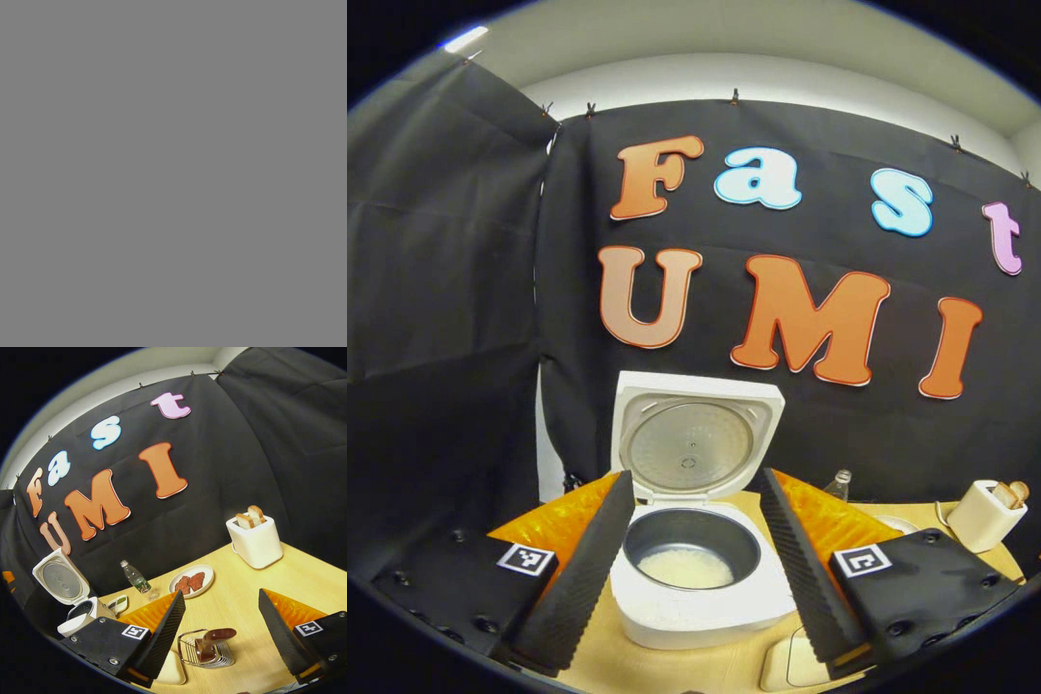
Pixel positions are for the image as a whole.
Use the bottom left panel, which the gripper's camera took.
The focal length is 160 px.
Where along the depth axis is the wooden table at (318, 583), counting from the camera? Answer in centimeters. Around 21.7 cm.
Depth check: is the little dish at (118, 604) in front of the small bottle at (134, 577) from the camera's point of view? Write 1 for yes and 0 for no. 0
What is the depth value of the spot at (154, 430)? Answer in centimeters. Around 68.1 cm.
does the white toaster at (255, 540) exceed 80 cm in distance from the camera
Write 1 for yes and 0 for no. 0
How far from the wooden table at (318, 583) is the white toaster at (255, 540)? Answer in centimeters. Around 23.0 cm.
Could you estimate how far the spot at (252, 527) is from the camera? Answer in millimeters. Around 402 mm.
